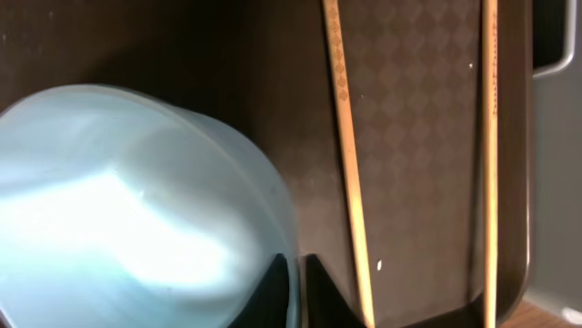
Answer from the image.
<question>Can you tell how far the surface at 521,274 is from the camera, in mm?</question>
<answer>~207 mm.</answer>
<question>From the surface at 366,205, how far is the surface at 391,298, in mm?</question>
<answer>~67 mm.</answer>
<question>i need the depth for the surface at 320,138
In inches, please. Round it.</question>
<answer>~7 in.</answer>
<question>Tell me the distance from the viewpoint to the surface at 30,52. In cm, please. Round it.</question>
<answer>~13 cm.</answer>
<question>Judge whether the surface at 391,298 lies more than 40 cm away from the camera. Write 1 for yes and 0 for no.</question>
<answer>0</answer>
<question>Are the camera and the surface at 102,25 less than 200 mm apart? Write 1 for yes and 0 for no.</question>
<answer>1</answer>
